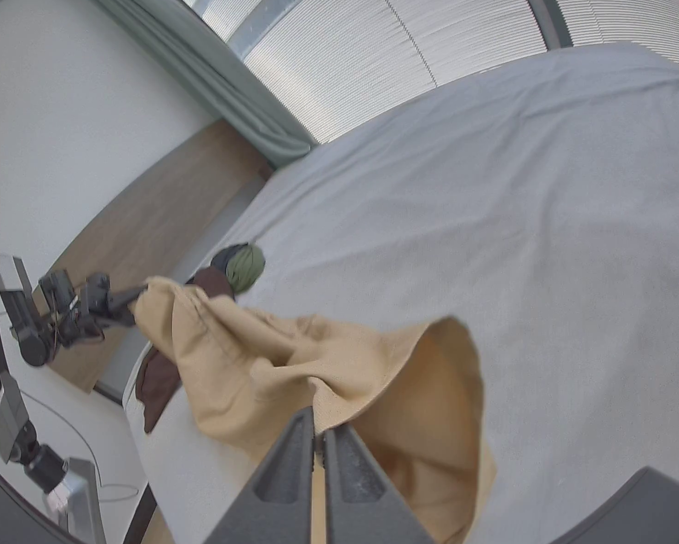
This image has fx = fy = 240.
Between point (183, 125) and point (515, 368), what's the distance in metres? 1.591 m
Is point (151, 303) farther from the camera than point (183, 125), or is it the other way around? point (183, 125)
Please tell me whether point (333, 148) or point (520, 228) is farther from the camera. point (333, 148)
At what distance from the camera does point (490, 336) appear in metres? 0.171 m
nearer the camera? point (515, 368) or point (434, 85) point (515, 368)
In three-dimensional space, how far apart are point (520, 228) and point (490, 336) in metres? 0.123 m
